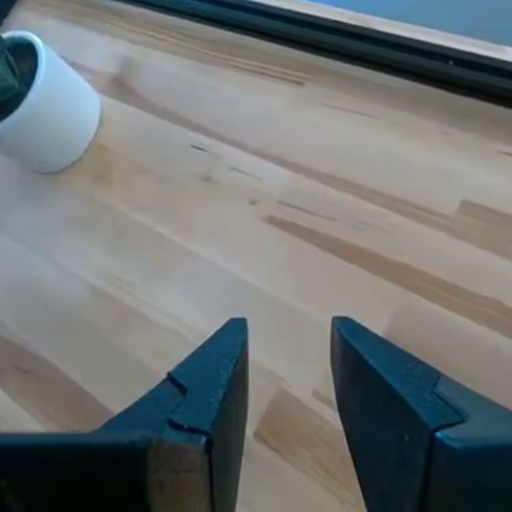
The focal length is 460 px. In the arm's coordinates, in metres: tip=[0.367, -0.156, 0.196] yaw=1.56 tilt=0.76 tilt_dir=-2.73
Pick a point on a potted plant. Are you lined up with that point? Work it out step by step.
Potted plant: pixel (30, 91)
Going straight down, the gripper lands at: (386, 380)
Offset right in the image ≈ -0.241 m
Offset up in the image ≈ 0.219 m
Image right, in the arm's axes = (cos(yaw), sin(yaw)) = (cos(1.56), sin(1.56)) = (0.011, 1.000)
Image up, in the arm's axes = (-sin(yaw), cos(yaw)) = (-1.000, 0.011)
Move = offset right × image right + offset up × image up = -0.241 × (0.011, 1.000) + 0.219 × (-1.000, 0.011) = (-0.222, -0.239) m
Goal = tip + move = (0.367, -0.156) + (-0.222, -0.239) = (0.145, -0.395) m
Length of the move = √((-0.222)² + (-0.239)²) = 0.326 m
Lined up (within 0.02 m)? 0.326 ≥ 0.02, so no
